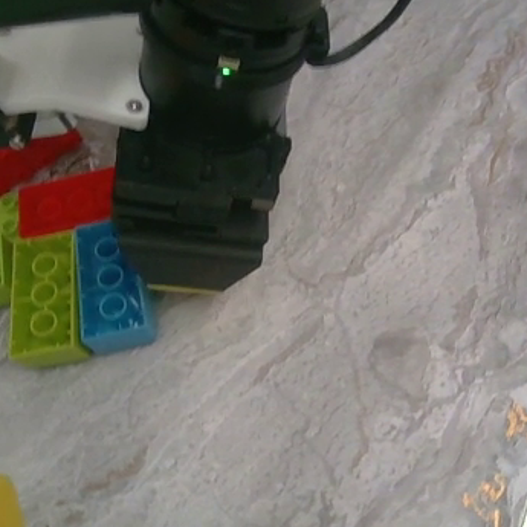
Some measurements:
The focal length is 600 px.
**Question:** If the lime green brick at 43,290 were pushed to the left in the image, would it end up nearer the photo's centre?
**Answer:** No

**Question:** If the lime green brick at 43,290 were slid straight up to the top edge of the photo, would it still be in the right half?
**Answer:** No

